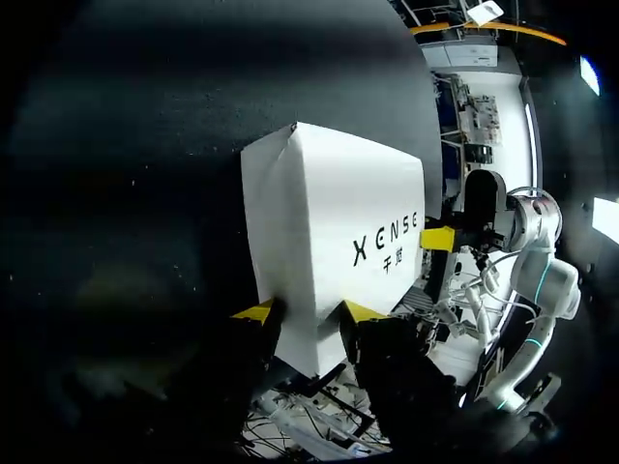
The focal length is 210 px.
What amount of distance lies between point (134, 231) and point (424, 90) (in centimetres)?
60.7

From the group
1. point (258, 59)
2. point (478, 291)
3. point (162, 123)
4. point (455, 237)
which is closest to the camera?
point (162, 123)

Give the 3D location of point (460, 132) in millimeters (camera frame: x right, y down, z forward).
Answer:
(2985, -1878, 2936)

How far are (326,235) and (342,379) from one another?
2.76 m

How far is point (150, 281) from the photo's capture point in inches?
2.81

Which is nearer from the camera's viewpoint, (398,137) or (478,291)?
(398,137)

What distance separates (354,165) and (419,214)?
13.1cm

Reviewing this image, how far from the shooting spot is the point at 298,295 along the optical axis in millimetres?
91

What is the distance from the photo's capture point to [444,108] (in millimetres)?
2987

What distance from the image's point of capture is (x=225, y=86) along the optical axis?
8.3 cm

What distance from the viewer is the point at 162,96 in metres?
0.06

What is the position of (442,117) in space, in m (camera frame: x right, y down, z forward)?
(2.683, -2.240, 3.089)

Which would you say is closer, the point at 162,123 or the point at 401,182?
the point at 162,123

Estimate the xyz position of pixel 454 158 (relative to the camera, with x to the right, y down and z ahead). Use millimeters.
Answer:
(2897, -1399, 3226)

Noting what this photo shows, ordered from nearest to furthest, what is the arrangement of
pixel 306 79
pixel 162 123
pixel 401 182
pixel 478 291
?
pixel 162 123, pixel 306 79, pixel 401 182, pixel 478 291

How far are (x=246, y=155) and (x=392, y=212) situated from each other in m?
0.10

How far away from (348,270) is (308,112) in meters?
0.11

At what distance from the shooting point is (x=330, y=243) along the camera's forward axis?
0.09m

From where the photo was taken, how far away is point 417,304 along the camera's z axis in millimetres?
1710

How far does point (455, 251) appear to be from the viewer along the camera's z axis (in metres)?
0.18

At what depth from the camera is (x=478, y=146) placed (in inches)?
109.35

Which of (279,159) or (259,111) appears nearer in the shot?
(279,159)

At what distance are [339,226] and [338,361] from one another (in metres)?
0.08
